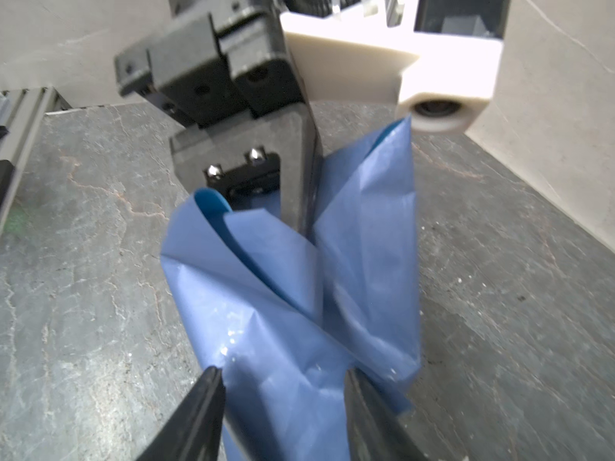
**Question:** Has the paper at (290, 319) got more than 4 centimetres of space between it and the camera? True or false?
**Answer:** true

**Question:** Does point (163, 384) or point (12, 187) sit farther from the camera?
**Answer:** Point (12, 187) is farther.

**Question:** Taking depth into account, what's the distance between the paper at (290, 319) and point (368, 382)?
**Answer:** Around 3.1 centimetres, point to point.

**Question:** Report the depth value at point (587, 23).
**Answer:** I'd say 37.7 centimetres.

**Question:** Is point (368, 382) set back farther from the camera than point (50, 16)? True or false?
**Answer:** false

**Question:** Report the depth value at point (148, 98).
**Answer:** It's roughly 9.9 centimetres from the lens.

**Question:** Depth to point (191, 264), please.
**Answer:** Roughly 9.4 centimetres from the viewpoint.

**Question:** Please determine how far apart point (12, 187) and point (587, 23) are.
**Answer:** Straight line: 77.6 centimetres.

